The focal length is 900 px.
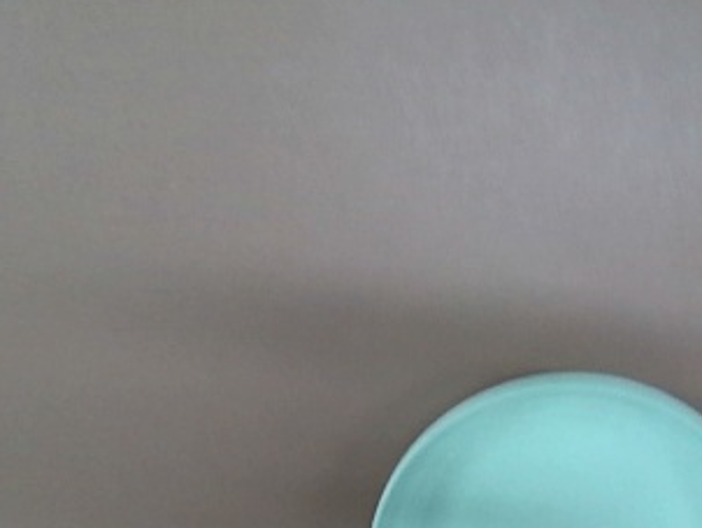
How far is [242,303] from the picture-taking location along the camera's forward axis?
46.1cm

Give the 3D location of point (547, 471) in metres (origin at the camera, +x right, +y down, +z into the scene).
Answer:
(0.097, 0.102, 0.431)

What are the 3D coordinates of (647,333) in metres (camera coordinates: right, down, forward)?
(0.143, 0.033, 0.422)

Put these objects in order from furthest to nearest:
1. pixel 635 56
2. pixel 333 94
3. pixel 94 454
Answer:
pixel 94 454
pixel 333 94
pixel 635 56

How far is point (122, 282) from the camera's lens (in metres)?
0.473

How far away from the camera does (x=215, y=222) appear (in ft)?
1.515

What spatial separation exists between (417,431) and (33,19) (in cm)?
27.1

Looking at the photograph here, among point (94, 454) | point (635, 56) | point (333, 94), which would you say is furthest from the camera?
point (94, 454)

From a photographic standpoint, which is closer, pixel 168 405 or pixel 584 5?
pixel 584 5

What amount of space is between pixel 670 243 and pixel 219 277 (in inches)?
8.70

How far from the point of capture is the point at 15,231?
1.583ft

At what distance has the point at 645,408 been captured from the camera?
411mm

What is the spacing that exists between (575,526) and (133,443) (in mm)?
231

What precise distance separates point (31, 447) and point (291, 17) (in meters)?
0.257

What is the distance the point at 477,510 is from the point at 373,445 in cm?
6.2

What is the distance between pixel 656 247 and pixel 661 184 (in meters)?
0.029

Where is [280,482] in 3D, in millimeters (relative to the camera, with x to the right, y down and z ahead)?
(-36, 113, 463)

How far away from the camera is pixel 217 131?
45.9cm

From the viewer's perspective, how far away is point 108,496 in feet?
1.581

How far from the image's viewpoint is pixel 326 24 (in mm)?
445

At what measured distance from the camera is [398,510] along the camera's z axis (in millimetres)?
436

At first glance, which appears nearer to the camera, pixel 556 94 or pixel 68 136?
pixel 556 94

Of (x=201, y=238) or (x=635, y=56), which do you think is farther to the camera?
(x=201, y=238)
